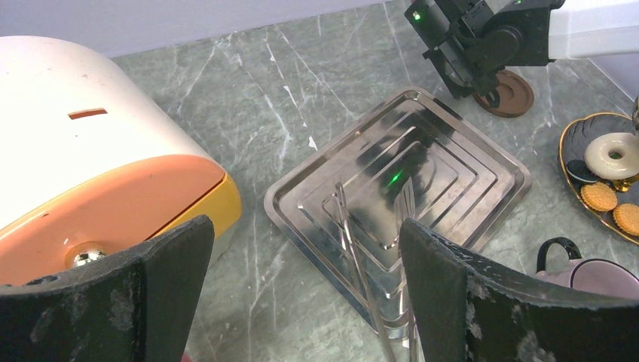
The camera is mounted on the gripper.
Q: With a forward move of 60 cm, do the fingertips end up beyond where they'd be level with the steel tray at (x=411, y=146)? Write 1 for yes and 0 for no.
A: 1
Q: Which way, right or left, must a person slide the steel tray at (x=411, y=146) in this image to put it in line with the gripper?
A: left
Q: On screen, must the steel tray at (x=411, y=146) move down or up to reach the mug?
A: down
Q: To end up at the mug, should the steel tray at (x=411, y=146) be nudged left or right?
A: right
